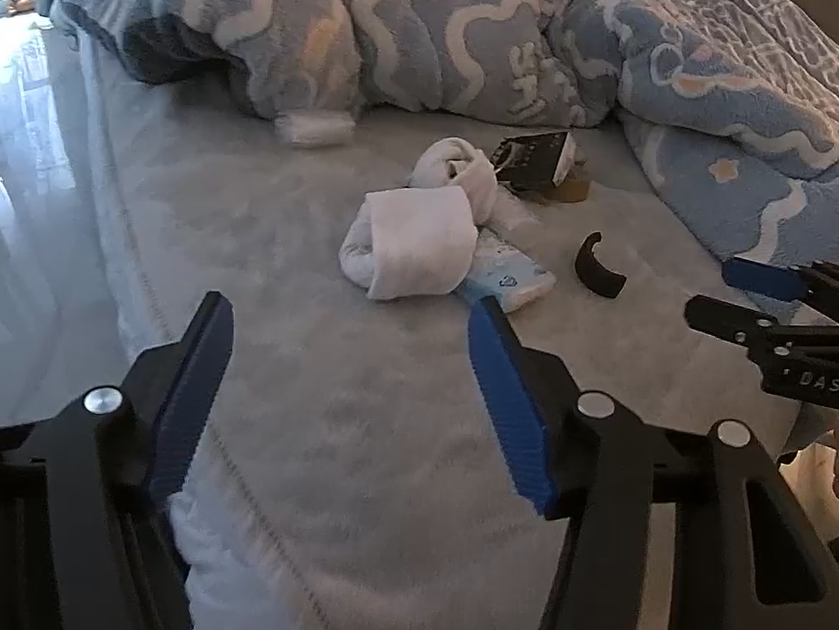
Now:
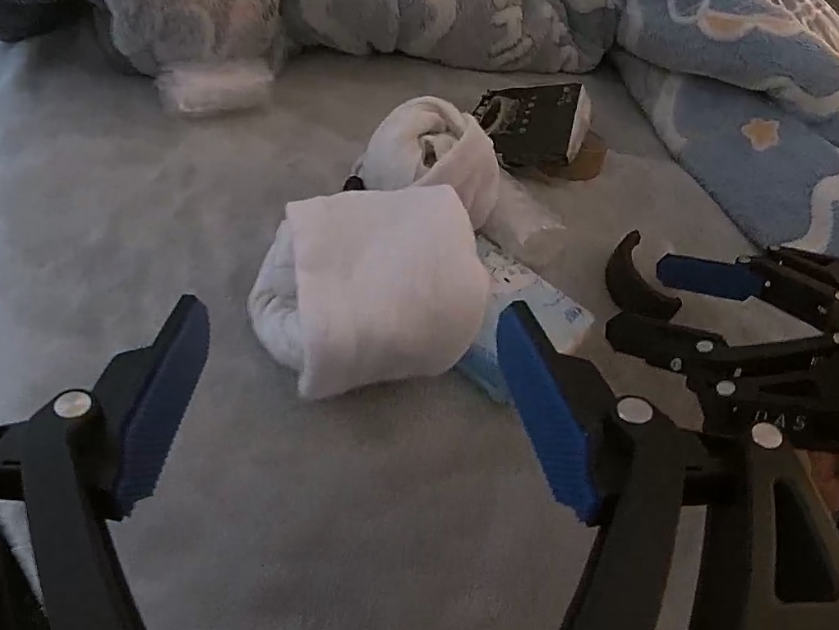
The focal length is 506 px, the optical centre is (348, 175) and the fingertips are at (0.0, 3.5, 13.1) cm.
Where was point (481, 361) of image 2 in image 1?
[472, 291]
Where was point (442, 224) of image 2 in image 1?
[454, 206]
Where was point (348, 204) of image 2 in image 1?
[402, 194]
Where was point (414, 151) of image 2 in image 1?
[443, 169]
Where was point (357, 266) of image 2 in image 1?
[405, 225]
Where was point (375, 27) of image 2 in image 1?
[426, 91]
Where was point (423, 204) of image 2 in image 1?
[445, 195]
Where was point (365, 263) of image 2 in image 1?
[409, 224]
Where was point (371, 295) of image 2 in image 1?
[411, 238]
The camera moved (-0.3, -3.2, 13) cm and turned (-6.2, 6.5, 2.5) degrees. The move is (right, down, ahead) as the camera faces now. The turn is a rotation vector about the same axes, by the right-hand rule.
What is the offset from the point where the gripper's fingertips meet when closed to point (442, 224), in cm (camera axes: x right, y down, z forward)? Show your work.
In image 1: (454, 206)
Lens distortion: small
Without the rotation = (454, 206) rotated by (6.2, -6.5, -2.5) degrees = (395, 148)
Disparity in y = 148 - 224 = -76 px
Pixels from centre = 148 - 175 = -27 px
Depth = (focal length * move down - pixels from centre * move ahead) / disparity = (506 * (-3.2) - (-27) * 13) / (-76) = (-1619.2 - (-351)) / (-76) = -1268.2 / (-76) = 16.7 cm
Right of the camera = (x - centre x) * depth / focal length = (442 - 348) * 16.7 / 506 = 3.1 cm
Down from the camera = (y - centre y) * depth / focal length = (224 - 175) * 16.7 / 506 = 1.6 cm
From the fingertips = (right, down, depth) - fingertips = (3.1, 1.6, 16.7) - (0.0, 3.5, 13.1) = (3.1, -1.9, 3.6) cm
Between the fingers? no
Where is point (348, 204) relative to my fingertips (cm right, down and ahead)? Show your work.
In image 1: (402, 194)
Lens distortion: small
Without the rotation = (402, 194) rotated by (6.2, -6.5, -2.5) degrees = (344, 138)
Disparity in y = 138 - 204 = -66 px
Pixels from centre = 138 - 175 = -37 px
Depth = (focal length * move down - pixels from centre * move ahead) / disparity = (506 * (-3.2) - (-37) * 13) / (-66) = (-1619.2 - (-481)) / (-66) = -1138.2 / (-66) = 17.2 cm
Right of the camera = (x - centre x) * depth / focal length = (348 - 348) * 17.2 / 506 = 0.0 cm
Down from the camera = (y - centre y) * depth / focal length = (204 - 175) * 17.2 / 506 = 1.0 cm
From the fingertips = (right, down, depth) - fingertips = (0.0, 1.0, 17.2) - (0.0, 3.5, 13.1) = (0.0, -2.5, 4.1) cm
Between the fingers? no
